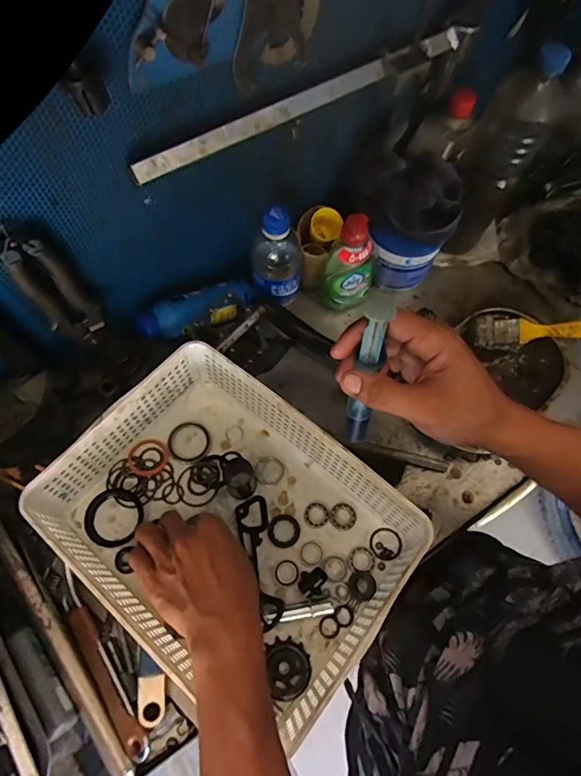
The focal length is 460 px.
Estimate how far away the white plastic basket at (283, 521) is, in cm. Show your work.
Edges: (91, 426), (366, 653)
Physical size ≈ 36.2 cm
Size in the image = √((366 − 91)² + (653 − 426)²) = 357 px
Distance = focal length × physical size ÷ size in the image = 460 × 36.2 ÷ 357 = 46.6 cm
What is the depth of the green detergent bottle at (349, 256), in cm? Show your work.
Edges: (365, 215), (333, 310)
Physical size ≈ 12.8 cm
Size in the image = √((365 − 333)² + (310 − 215)²) = 100 px
Distance = focal length × physical size ÷ size in the image = 460 × 12.8 ÷ 100 = 58.9 cm
